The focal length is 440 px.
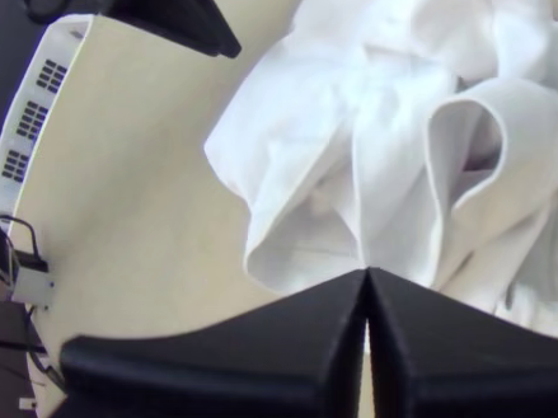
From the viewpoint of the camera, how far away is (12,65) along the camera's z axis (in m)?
1.333

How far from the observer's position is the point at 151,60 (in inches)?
21.40

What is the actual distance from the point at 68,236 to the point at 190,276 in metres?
0.298

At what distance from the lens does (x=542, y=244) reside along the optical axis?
0.671 feet

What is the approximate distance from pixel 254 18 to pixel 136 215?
245mm

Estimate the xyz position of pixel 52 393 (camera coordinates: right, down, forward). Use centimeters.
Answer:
(-34.4, 27.2, 54.0)

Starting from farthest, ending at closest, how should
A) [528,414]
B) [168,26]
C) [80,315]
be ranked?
[80,315], [168,26], [528,414]

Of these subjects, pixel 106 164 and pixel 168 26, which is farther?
pixel 106 164

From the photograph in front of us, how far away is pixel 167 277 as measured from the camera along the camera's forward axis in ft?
1.339

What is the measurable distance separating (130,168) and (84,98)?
0.262m

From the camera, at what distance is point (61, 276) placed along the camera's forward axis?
571mm

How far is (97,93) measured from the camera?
2.095ft

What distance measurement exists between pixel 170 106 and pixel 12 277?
1.177ft

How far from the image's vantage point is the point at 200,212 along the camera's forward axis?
39.8 centimetres

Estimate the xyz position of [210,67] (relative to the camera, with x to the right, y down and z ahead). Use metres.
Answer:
(-0.077, -0.148, 0.448)

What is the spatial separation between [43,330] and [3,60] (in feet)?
3.947

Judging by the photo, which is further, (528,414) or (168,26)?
(168,26)

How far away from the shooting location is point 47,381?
555 mm

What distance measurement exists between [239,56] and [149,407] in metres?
0.416

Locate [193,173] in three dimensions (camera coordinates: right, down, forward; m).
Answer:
(-0.083, -0.033, 0.417)

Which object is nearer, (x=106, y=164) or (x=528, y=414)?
(x=528, y=414)

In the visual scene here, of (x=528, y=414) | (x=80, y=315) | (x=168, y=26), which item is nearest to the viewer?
(x=528, y=414)

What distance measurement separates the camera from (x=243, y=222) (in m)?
0.359
